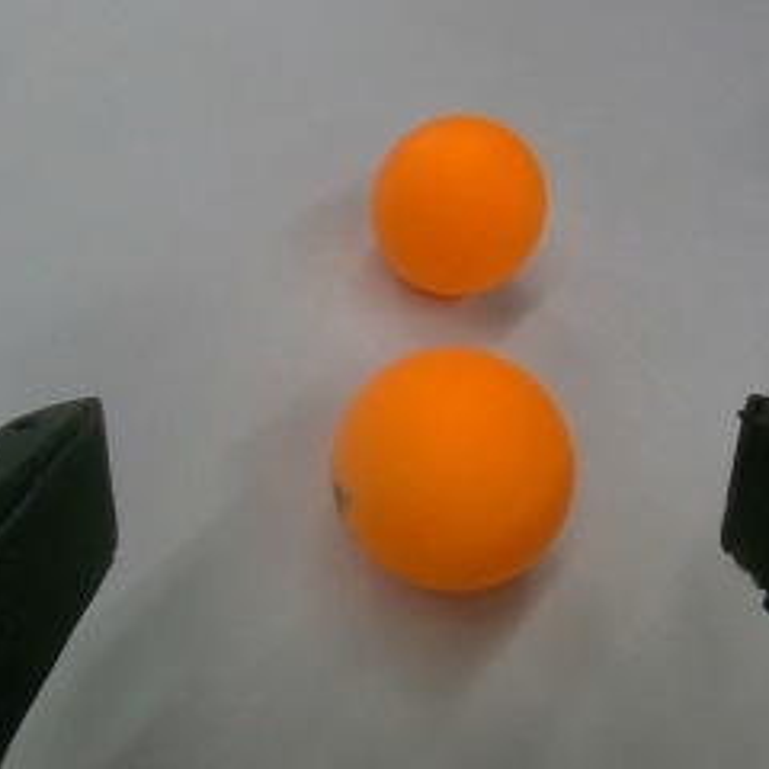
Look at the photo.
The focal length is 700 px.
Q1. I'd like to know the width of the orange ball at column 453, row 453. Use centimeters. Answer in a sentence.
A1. Edge to edge, the orange ball at column 453, row 453 spans 3.7 cm.

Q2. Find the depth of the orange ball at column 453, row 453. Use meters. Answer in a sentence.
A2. In this image, the depth of the orange ball at column 453, row 453 is roughly 0.100 m.

